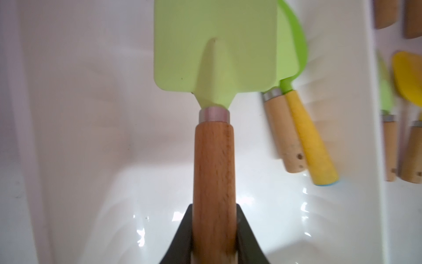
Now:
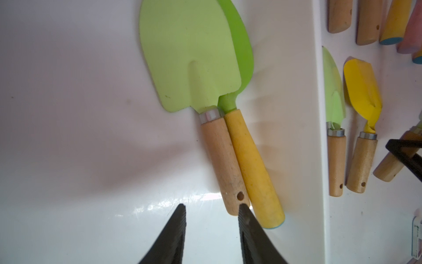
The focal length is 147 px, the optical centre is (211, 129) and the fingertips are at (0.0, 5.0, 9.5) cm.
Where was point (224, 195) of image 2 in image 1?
[284, 156]
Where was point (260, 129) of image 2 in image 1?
[315, 108]
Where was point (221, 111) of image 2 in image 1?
[282, 90]
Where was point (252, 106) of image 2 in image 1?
[307, 89]
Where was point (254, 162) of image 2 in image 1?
[310, 130]
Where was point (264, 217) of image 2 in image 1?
[320, 175]
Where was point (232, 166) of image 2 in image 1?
[292, 132]
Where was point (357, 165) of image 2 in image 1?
[411, 154]
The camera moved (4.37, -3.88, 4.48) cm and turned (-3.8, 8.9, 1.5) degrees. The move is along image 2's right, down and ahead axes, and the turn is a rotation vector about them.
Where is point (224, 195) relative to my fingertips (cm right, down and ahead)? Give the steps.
Same point in image 1: (284, 156)
Lens distortion: small
Corrected for the turn = (284, 156) rotated by (3.8, -8.9, -1.5) degrees = (257, 143)
Parallax in y = 143 - 195 = -52 px
Pixels from centre = 143 - 129 = 14 px
Depth = (focal length * move down - pixels from centre * move ahead) / parallax = (147 * (-3.88) - 14 * 4.48) / (-52) = (-570.36 - 62.72) / (-52) = -633.08 / (-52) = 12.2 cm
Right of the camera: about 1.0 cm
Down from the camera: about 5.1 cm
Offset = (right, down, depth) - fingertips = (1.0, 5.1, 12.2) - (0.0, 5.0, 9.5) = (1.0, 0.1, 2.7) cm
Between the fingers? no
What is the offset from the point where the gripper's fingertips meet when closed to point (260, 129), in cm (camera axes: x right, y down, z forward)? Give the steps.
Same point in image 1: (315, 108)
Lens distortion: small, but non-square pixels can throw off triangulation
Depth: about 14.5 cm
Right of the camera = (x - centre x) * depth / focal length = (260 - 211) * 14.5 / 147 = 4.8 cm
Down from the camera = (y - centre y) * depth / focal length = (129 - 129) * 14.5 / 147 = 0.0 cm
Offset = (right, down, depth) - fingertips = (4.8, 0.0, 14.5) - (0.0, 5.0, 9.5) = (4.8, -5.0, 5.0) cm
Between the fingers? no
